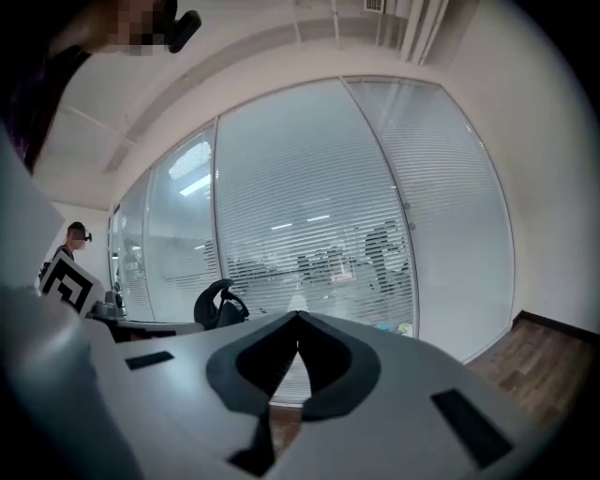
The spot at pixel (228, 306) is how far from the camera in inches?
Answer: 17.8
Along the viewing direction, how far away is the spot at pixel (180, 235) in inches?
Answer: 35.0
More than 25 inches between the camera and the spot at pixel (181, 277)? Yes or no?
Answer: Yes
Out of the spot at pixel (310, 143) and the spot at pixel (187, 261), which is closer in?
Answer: spot at pixel (310, 143)
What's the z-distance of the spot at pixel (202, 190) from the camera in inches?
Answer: 34.0
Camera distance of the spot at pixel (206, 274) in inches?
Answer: 32.1
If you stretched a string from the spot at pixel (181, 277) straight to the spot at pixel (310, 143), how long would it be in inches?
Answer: 50.3
